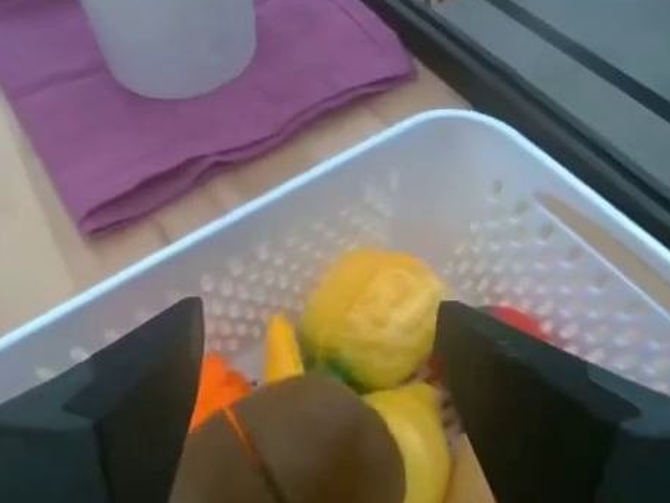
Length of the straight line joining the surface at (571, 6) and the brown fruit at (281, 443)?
202.1 centimeters

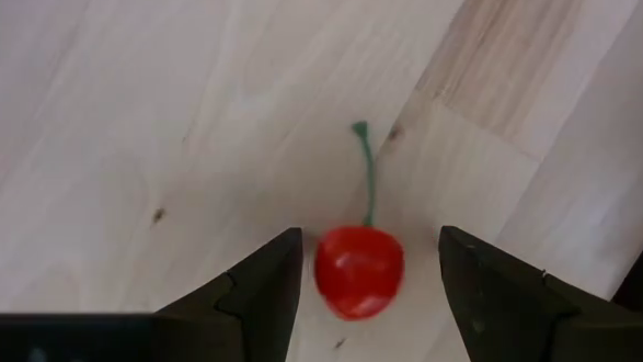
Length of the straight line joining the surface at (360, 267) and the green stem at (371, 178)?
2.8 centimeters

